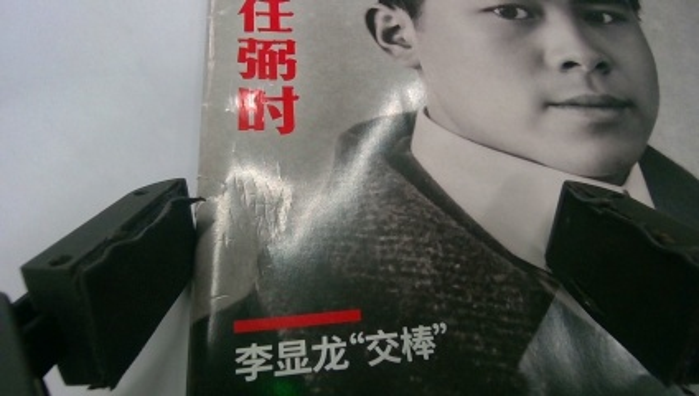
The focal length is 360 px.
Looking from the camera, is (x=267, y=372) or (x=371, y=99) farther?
(x=371, y=99)

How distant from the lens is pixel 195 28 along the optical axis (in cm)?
12.2

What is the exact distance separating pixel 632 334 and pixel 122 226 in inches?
3.89

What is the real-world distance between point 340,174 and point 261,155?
0.021 meters

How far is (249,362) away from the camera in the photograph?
0.080 metres

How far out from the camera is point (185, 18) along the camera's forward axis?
0.409ft

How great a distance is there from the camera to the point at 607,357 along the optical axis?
0.287 ft

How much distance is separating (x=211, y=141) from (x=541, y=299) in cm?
9.4

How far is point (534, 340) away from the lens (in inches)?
3.44

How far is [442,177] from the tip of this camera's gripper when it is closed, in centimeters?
2.3

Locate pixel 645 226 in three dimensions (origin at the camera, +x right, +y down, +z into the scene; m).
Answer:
(0.054, 0.005, 0.065)

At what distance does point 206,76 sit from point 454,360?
0.098 metres

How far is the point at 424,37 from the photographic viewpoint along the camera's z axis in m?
0.109

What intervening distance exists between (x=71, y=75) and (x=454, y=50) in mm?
121

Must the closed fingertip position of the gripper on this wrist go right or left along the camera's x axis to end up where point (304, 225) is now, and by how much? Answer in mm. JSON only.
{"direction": "left", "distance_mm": 21}

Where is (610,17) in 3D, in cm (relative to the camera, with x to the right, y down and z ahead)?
(8.9, -6.2, 12.1)

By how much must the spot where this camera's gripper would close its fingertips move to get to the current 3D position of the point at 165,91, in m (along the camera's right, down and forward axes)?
(-0.069, -0.036, 0.002)

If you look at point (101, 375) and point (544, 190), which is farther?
point (544, 190)

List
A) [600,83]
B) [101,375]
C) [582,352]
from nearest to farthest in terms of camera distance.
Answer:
1. [101,375]
2. [582,352]
3. [600,83]

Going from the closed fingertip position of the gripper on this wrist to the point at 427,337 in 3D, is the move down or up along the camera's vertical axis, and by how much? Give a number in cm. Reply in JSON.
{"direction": "down", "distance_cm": 3.1}

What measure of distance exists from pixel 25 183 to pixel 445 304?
0.120 meters

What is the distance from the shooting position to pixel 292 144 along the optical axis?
0.096 meters

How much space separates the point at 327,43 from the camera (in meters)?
0.105

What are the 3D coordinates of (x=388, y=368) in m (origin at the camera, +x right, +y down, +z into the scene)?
(0.009, 0.039, 0.083)

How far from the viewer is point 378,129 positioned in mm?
99

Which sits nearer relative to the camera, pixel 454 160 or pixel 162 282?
pixel 162 282

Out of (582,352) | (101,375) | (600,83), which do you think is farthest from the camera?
(600,83)
